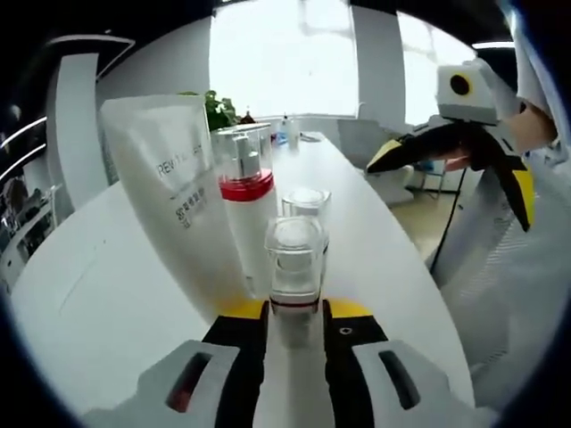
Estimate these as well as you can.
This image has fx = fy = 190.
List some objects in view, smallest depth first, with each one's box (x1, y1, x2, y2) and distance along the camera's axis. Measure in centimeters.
1. white squeeze tube: [101, 95, 249, 321], 5.0 cm
2. green potted plant: [179, 90, 241, 132], 66.3 cm
3. gray chair: [337, 119, 413, 205], 142.2 cm

